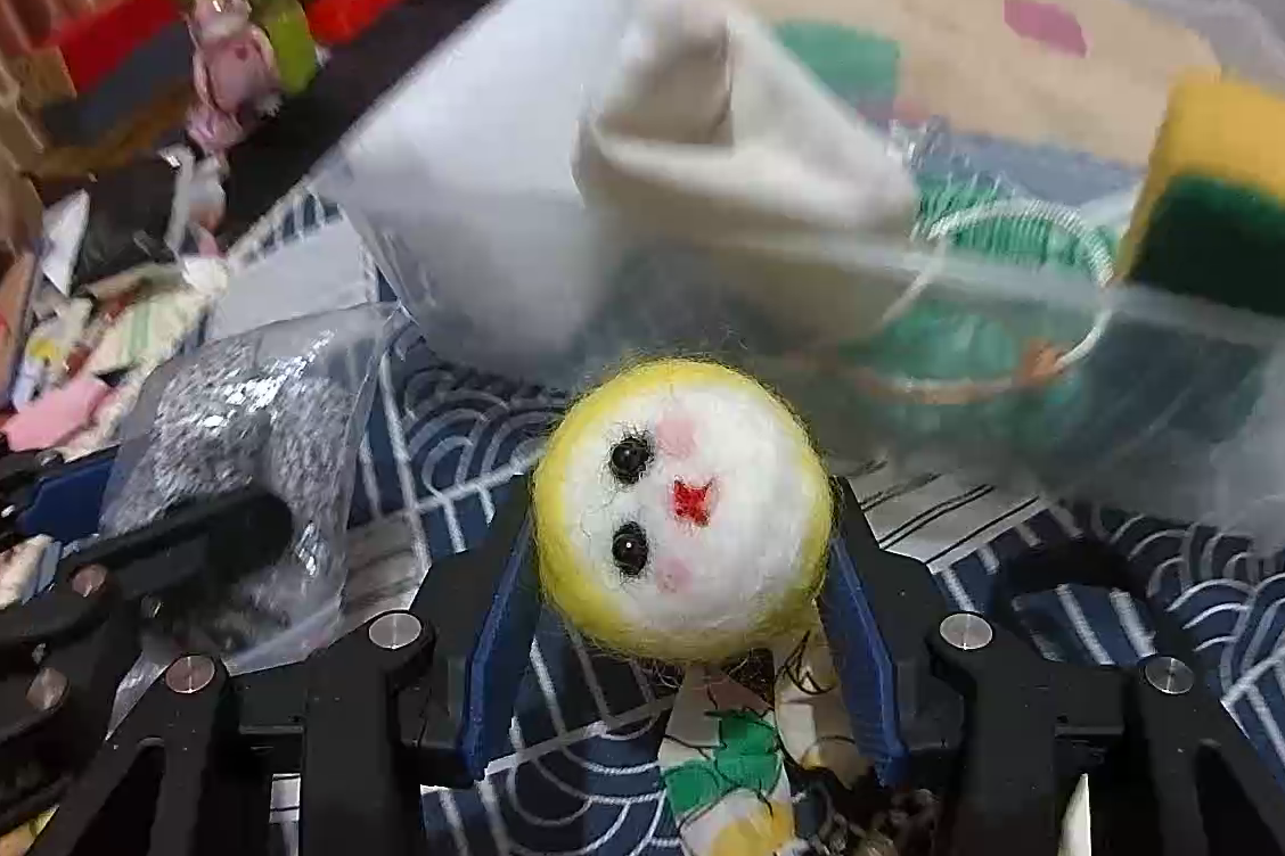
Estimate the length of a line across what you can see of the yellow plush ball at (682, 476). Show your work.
Actual size ~ 4.7 cm
Endpoints: (682, 360), (682, 661)
Apparent size = 661 - 360 = 301 px
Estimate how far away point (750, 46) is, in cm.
11.7
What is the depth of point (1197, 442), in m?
0.115
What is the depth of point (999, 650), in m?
0.071
